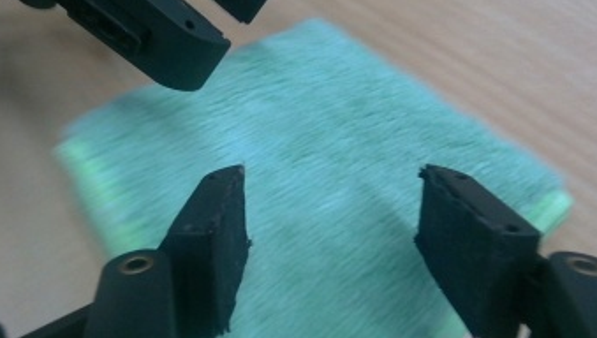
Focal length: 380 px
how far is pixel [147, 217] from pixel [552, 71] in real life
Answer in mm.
I'd say 184 mm.
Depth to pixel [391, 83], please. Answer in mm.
152 mm from the camera.
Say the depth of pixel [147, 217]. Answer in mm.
I'd estimate 106 mm.
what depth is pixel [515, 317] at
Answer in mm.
Looks like 70 mm.
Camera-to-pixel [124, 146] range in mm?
That's 132 mm.
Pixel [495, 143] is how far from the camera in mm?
119 mm or so.
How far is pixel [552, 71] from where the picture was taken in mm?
Pixel [552, 71] sits about 177 mm away.
